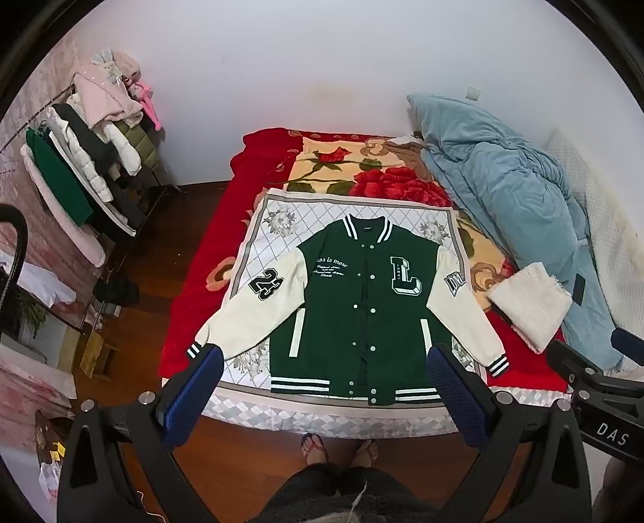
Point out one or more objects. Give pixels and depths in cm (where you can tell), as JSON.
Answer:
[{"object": "white patterned cloth", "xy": [282, 225], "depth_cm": 94.2}, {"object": "green varsity jacket", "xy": [354, 298], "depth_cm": 76.4}, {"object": "clothes rack", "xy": [81, 173]}, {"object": "blue quilt", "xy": [503, 193], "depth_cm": 74.7}, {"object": "red rose blanket", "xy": [362, 169], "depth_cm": 112.9}]

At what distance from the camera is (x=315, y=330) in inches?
27.84

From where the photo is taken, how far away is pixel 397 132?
4.198ft

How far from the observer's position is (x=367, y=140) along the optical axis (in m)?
1.277

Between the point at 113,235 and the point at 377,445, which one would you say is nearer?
the point at 377,445

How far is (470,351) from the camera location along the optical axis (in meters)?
0.648

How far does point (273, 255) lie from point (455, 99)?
1.172 meters

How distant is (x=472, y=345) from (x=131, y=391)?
5.414 feet

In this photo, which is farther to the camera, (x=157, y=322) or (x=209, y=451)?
(x=157, y=322)

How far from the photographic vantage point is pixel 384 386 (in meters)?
0.609

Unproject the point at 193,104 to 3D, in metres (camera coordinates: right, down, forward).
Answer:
(-0.831, -1.075, 1.142)

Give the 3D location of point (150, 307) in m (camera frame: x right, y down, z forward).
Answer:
(-1.064, 0.216, 1.232)

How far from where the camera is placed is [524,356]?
0.626 metres

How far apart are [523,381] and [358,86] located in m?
1.556

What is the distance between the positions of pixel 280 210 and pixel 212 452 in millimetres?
1165

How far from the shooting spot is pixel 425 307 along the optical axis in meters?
0.740

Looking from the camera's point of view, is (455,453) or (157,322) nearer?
(455,453)

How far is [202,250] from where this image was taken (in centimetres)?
86.4
